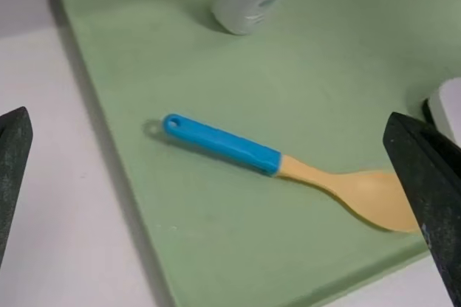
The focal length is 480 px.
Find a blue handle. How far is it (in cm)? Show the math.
Position in the image: (256, 156)
Edges: (164, 118), (279, 165)
Size in pixels = √((279 - 164)² + (165 - 118)²) = 124 px
Actual size ≈ 7.7 cm
Distance = focal length · actual size / size in pixels = 480 · 7.7 / 124 = 29.8 cm
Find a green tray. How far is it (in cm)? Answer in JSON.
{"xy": [404, 13], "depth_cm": 38.4}
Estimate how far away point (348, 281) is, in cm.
28.8
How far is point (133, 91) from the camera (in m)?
0.310
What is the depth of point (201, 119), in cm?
31.2
